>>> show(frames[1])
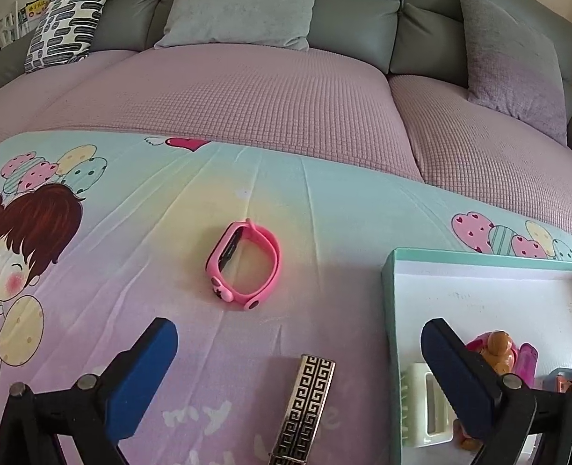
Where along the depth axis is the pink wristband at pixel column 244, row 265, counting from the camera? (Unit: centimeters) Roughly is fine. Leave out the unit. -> 21
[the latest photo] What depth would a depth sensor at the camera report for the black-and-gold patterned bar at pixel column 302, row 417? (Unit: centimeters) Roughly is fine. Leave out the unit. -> 14
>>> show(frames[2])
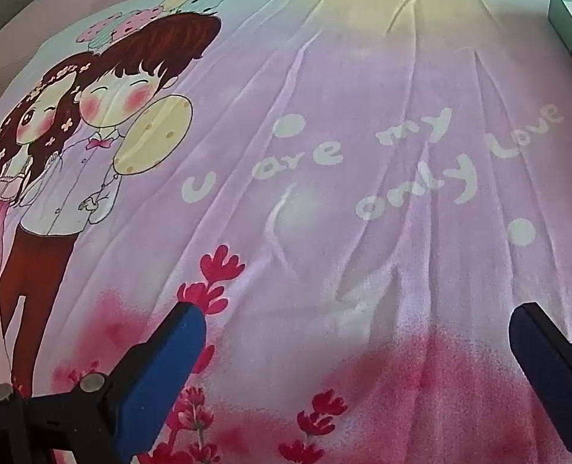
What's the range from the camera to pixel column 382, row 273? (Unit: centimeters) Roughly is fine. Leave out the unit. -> 15
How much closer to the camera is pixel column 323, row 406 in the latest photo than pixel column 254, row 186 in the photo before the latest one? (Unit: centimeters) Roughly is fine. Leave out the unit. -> 14
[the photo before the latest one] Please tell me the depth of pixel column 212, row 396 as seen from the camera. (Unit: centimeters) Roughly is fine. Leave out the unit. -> 15
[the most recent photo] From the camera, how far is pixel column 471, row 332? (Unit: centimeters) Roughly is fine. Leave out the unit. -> 12
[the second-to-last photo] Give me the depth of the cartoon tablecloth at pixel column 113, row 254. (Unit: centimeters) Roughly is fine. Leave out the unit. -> 20
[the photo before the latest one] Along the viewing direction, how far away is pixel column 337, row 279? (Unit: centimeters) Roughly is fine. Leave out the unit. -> 21
